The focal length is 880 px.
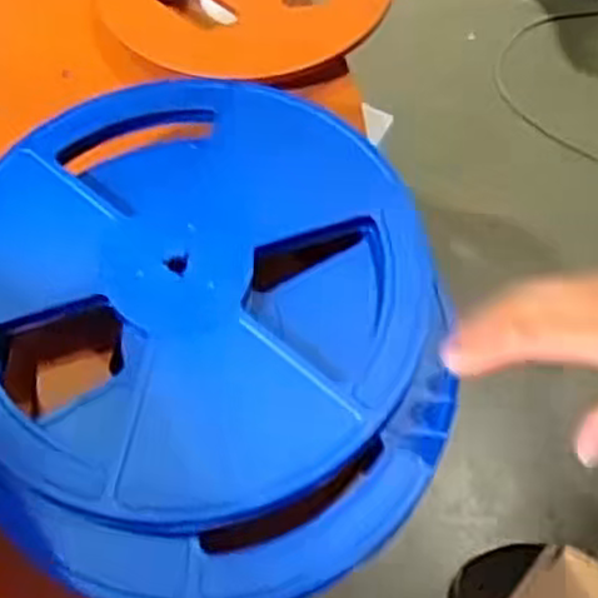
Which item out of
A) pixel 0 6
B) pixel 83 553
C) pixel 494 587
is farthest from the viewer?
pixel 494 587

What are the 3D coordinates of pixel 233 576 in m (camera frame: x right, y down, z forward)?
(-0.038, 0.154, 0.509)

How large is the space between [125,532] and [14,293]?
0.557ft

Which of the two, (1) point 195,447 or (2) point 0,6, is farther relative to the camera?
(2) point 0,6

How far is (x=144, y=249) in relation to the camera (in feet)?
1.915

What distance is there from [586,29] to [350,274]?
1.115 metres

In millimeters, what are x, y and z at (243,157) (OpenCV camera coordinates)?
(-41, -105, 640)

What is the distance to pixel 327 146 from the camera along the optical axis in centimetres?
63.1

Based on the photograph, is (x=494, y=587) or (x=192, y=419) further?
(x=494, y=587)

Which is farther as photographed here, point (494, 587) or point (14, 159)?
point (494, 587)

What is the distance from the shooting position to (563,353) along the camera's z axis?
0.463 meters

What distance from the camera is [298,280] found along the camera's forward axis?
59.2 cm

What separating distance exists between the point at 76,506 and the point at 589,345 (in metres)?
0.293

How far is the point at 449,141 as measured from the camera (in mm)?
1430

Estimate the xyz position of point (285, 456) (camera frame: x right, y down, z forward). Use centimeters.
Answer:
(-0.9, 9.0, 52.4)

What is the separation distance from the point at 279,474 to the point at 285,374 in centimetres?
6.1

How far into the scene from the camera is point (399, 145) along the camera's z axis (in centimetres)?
141.6

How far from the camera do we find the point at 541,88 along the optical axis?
1.467 m

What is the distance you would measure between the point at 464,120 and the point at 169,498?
1074 millimetres

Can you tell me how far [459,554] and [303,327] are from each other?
24.88 inches

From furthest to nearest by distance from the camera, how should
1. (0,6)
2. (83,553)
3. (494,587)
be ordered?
(494,587) → (0,6) → (83,553)

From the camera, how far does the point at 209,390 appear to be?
0.548 meters

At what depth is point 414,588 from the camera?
3.573ft
